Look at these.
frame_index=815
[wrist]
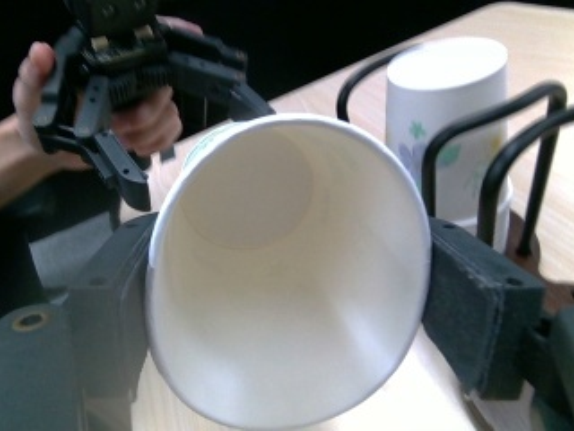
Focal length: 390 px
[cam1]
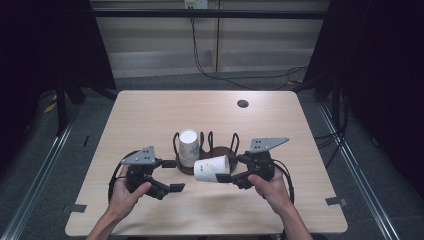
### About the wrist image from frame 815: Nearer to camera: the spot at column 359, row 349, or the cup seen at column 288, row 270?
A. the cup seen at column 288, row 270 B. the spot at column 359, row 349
B

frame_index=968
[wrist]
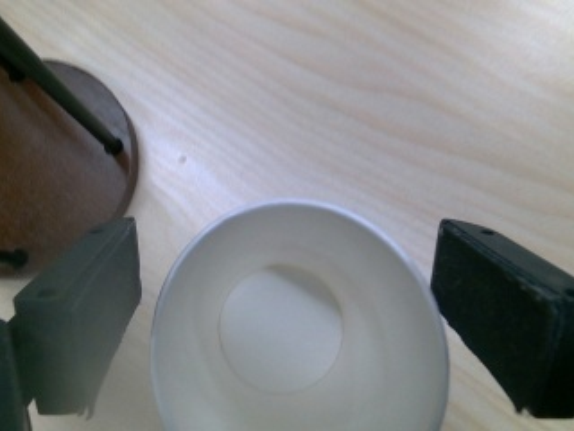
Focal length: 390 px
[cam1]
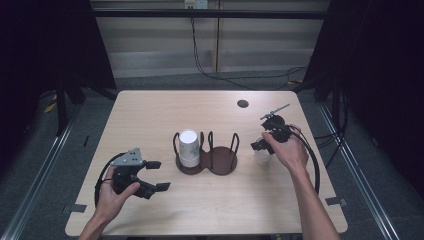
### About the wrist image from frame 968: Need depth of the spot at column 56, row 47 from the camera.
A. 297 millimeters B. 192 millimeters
B

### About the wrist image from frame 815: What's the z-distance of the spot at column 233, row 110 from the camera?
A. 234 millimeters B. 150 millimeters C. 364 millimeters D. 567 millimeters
A

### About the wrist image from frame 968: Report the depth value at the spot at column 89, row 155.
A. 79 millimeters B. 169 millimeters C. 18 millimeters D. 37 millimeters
B

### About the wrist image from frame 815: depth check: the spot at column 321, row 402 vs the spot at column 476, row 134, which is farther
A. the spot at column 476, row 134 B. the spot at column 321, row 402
A

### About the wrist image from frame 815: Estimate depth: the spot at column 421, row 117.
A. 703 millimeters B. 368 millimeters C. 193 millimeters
C

